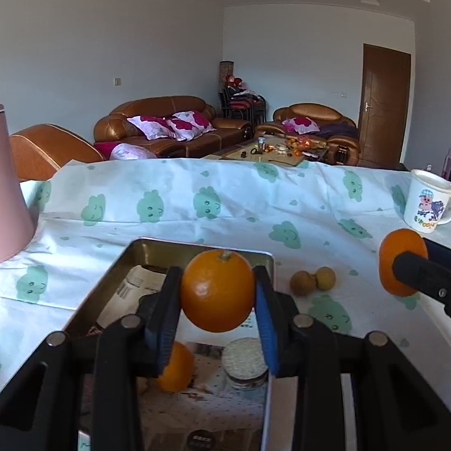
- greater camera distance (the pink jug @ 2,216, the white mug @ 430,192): white mug
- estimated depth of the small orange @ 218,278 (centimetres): 10.1
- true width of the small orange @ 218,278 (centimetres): 3.1
